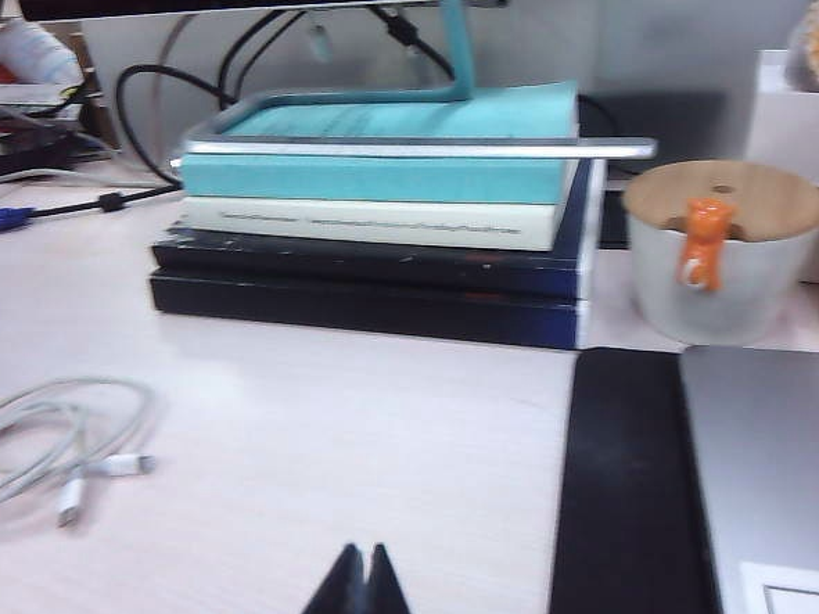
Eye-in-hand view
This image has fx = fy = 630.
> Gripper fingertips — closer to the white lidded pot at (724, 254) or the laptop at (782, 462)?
the laptop
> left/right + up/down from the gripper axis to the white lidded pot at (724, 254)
right by 15.2 cm, then down by 6.2 cm
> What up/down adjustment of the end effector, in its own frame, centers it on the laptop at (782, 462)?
down by 11.1 cm
